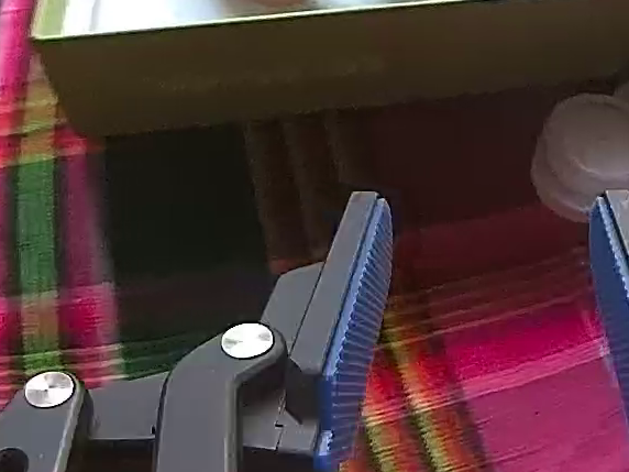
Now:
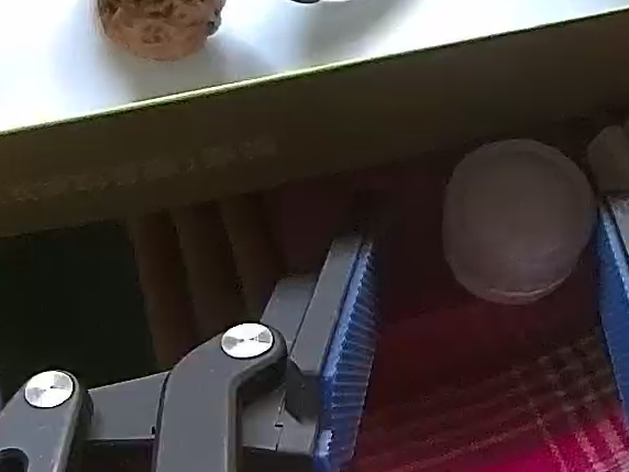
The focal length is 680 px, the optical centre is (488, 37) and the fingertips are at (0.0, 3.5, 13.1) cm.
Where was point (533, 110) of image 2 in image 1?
[572, 65]
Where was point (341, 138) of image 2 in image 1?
[432, 67]
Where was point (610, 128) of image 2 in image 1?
out of view
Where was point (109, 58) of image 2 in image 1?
[229, 0]
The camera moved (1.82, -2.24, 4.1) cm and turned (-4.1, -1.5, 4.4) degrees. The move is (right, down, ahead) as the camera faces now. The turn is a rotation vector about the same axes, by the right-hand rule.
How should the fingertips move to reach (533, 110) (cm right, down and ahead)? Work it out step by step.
Same point in image 1: (572, 65)
Lens distortion: small
Without the rotation = (572, 65) rotated by (4.1, 1.5, -4.4) degrees = (590, 9)
Parallax in y = 9 − 110 = -101 px
Pixels from centre = 9 − 37 = -28 px
Depth = (focal length × move down − pixels from centre × move ahead) / parallax = (680 × (-2.24) − (-28) × 4.1) / (-101) = (-1523.2 − (-114.8)) / (-101) = -1408.4 / (-101) = 13.9 cm
Right of the camera = (x − centre x) × depth / focal length = (533 − 488) × 13.9 / 680 = 0.9 cm
Down from the camera = (y − centre y) × depth / focal length = (110 − 37) × 13.9 / 680 = 1.5 cm
Offset = (right, down, depth) − fingertips = (0.9, 1.5, 13.9) − (0.0, 3.5, 13.1) = (0.9, -2.0, 0.8) cm
Between the fingers? maybe
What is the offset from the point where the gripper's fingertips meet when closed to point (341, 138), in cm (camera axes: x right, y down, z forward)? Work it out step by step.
Same point in image 1: (432, 67)
Lens distortion: small
Without the rotation = (432, 67) rotated by (4.1, 1.5, -4.4) degrees = (451, 22)
Parallax in y = 22 − 138 = -116 px
Pixels from centre = 22 − 37 = -15 px
Depth = (focal length × move down − pixels from centre × move ahead) / parallax = (680 × (-2.24) − (-15) × 4.1) / (-116) = (-1523.2 − (-61.5)) / (-116) = -1461.7 / (-116) = 12.6 cm
Right of the camera = (x − centre x) × depth / focal length = (341 − 488) × 12.6 / 680 = -2.7 cm
Down from the camera = (y − centre y) × depth / focal length = (138 − 37) × 12.6 / 680 = 1.9 cm
Offset = (right, down, depth) − fingertips = (-2.7, 1.9, 12.6) − (0.0, 3.5, 13.1) = (-2.7, -1.6, -0.5) cm
Between the fingers? maybe
